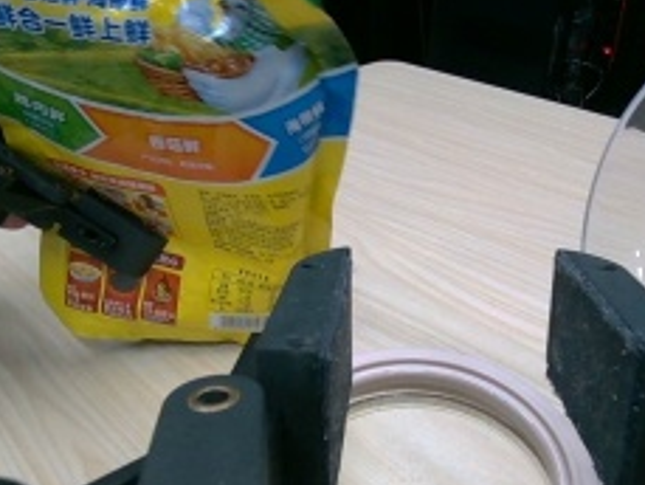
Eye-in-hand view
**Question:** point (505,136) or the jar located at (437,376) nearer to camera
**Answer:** jar located at (437,376)

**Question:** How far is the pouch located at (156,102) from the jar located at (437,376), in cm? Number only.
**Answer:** 14.3

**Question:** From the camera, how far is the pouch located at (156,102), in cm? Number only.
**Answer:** 22.9

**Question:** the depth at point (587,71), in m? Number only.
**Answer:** 1.899

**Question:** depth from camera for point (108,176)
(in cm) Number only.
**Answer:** 25.8

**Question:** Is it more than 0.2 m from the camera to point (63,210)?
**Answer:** Yep.

